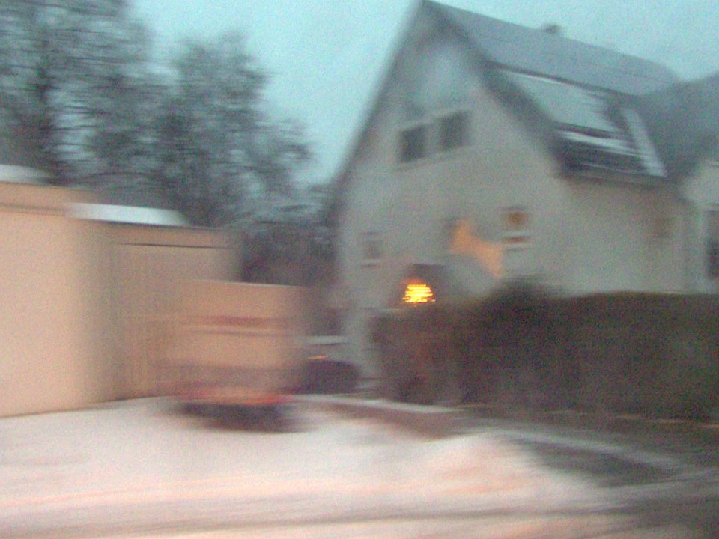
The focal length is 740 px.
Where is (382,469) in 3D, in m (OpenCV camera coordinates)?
(0.20, 1.76, 6.66)

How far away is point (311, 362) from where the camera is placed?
814 centimetres

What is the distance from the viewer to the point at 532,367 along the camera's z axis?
12755mm

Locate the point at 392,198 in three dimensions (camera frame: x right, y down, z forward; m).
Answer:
(1.04, -2.16, 24.19)

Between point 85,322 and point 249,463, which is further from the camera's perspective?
point 85,322

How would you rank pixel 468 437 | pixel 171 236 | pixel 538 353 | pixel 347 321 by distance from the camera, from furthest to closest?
pixel 347 321 > pixel 538 353 > pixel 171 236 > pixel 468 437

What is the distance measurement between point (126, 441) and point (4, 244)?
2.54 meters

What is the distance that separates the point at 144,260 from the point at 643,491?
6.68 meters

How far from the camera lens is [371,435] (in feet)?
25.7

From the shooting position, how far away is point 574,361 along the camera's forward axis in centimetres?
1224

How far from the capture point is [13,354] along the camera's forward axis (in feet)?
25.0

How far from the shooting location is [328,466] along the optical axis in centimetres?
661

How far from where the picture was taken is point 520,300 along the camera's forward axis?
12.9 metres

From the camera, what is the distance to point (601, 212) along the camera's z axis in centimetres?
1937

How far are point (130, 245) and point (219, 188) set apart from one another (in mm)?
24275

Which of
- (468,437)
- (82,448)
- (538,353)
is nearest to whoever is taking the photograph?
(82,448)

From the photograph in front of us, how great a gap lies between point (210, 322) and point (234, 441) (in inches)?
50.3

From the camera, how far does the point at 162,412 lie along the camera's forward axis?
7.91m

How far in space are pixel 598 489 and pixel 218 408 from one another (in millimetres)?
3940

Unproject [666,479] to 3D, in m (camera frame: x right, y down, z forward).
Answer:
(3.03, 2.00, 7.29)

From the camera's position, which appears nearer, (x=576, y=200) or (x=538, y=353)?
(x=538, y=353)

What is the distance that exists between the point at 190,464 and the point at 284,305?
2.13 meters

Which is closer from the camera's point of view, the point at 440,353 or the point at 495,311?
the point at 495,311
